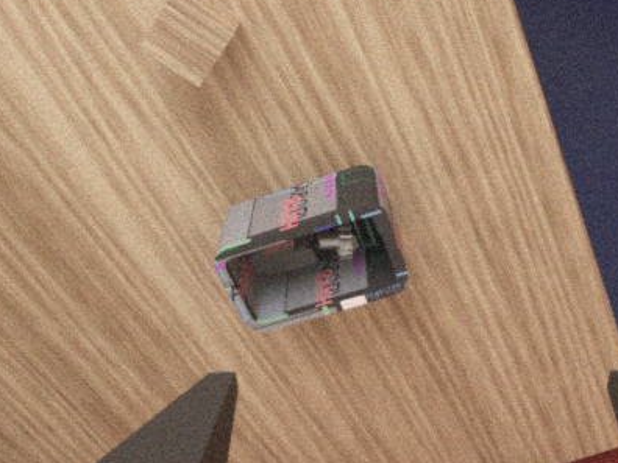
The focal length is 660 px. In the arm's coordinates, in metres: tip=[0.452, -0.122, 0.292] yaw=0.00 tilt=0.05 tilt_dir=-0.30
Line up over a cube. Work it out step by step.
Cube: at (191, 31)
Where the gripper would land: (358, 8)
Offset right in the picture ≈ -0.091 m
Offset up in the picture ≈ -0.002 m
Picture right, in the arm's axes = (cos(yaw), sin(yaw)) = (cos(0.00), sin(0.00)) = (1.000, 0.000)
Picture up, in the arm's axes = (-sin(yaw), cos(yaw)) = (0.000, 1.000)
Move = offset right × picture right + offset up × picture up = -0.091 × (1.000, 0.000) + (-0.002) × (0.000, 1.000) = (-0.091, -0.002) m
Target = tip + move = (0.452, -0.122) + (-0.091, -0.002) = (0.361, -0.124) m
Length of the move = √((-0.091)² + (-0.002)²) = 0.091 m
Lined up before moving (within 0.02 m)? 0.091 ≥ 0.02, so no
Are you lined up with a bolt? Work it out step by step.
Bolt: at (328, 242)
Where the gripper would land: (358, 8)
Offset right in the picture ≈ -0.023 m
Offset up in the picture ≈ -0.147 m
Picture right, in the arm's axes = (cos(yaw), sin(yaw)) = (cos(0.00), sin(0.00)) = (1.000, 0.000)
Picture up, in the arm's axes = (-sin(yaw), cos(yaw)) = (0.000, 1.000)
Move = offset right × picture right + offset up × picture up = -0.023 × (1.000, 0.000) + (-0.147) × (0.000, 1.000) = (-0.023, -0.147) m
Target = tip + move = (0.452, -0.122) + (-0.023, -0.147) = (0.429, -0.269) m
Length of the move = √((-0.023)² + (-0.147)²) = 0.149 m
Lined up (within 0.02 m)? 0.149 ≥ 0.02, so no
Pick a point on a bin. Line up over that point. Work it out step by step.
Bin: at (311, 275)
Where the gripper would land: (358, 8)
Offset right in the picture ≈ -0.036 m
Offset up in the picture ≈ -0.177 m
Picture right, in the arm's axes = (cos(yaw), sin(yaw)) = (cos(0.00), sin(0.00)) = (1.000, 0.000)
Picture up, in the arm's axes = (-sin(yaw), cos(yaw)) = (0.000, 1.000)
Move = offset right × picture right + offset up × picture up = -0.036 × (1.000, 0.000) + (-0.177) × (0.000, 1.000) = (-0.036, -0.177) m
Target = tip + move = (0.452, -0.122) + (-0.036, -0.177) = (0.416, -0.299) m
Length of the move = √((-0.036)² + (-0.177)²) = 0.181 m
Lined up before moving (within 0.02 m)? 0.181 ≥ 0.02, so no
